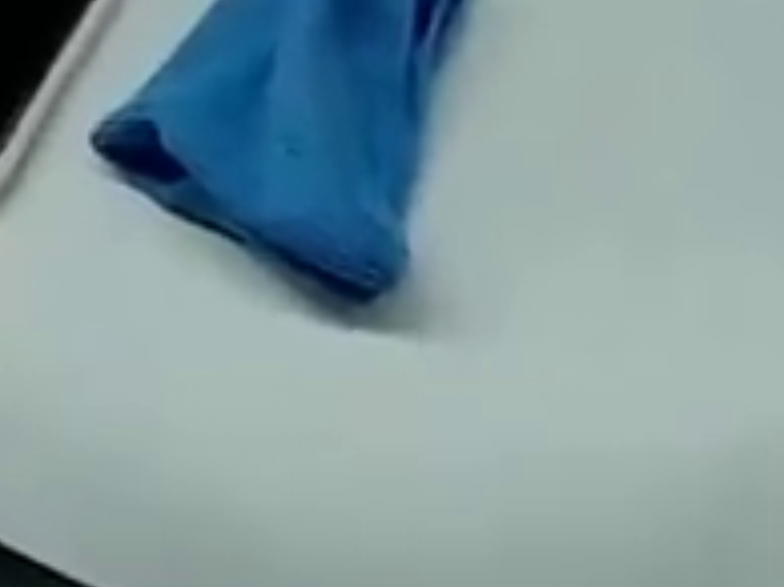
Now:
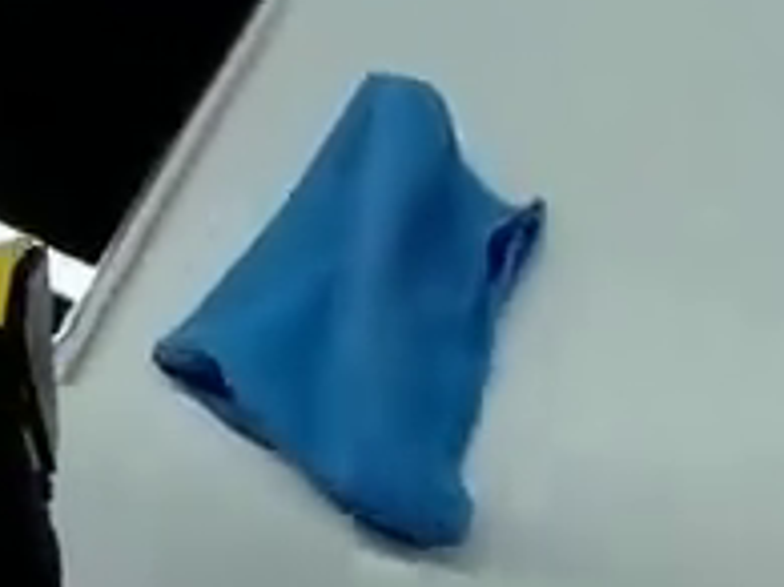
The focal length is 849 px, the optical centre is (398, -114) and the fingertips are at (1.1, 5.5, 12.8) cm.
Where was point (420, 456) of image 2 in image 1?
[358, 204]
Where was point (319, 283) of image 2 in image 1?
[256, 57]
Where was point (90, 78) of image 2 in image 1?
out of view
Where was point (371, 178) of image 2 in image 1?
out of view
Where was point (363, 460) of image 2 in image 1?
[303, 207]
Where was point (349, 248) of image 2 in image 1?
[285, 21]
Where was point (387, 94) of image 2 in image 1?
out of view
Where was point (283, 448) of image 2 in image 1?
[221, 214]
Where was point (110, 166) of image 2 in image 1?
out of view
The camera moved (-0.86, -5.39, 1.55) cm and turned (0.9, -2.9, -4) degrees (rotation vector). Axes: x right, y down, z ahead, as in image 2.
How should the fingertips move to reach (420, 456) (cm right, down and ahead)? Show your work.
Same point in image 1: (358, 204)
Lens distortion: too large to triangulate
Depth by eye ≈ 15.1 cm
Right of the camera ≈ 0.5 cm
Down from the camera ≈ 12.1 cm
From the fingertips = (right, down, depth) − fingertips = (0.5, 12.1, 15.1) − (1.1, 5.5, 12.8) = (-0.6, 6.6, 2.3) cm
Between the fingers? no
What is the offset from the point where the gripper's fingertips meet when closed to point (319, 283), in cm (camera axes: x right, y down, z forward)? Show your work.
Same point in image 1: (256, 57)
Lens distortion: too large to triangulate
Depth by eye ≈ 18.6 cm
Right of the camera ≈ -1.9 cm
Down from the camera ≈ 9.5 cm
From the fingertips = (right, down, depth) − fingertips = (-1.9, 9.5, 18.6) − (1.1, 5.5, 12.8) = (-3.0, 4.0, 5.8) cm
Between the fingers? no
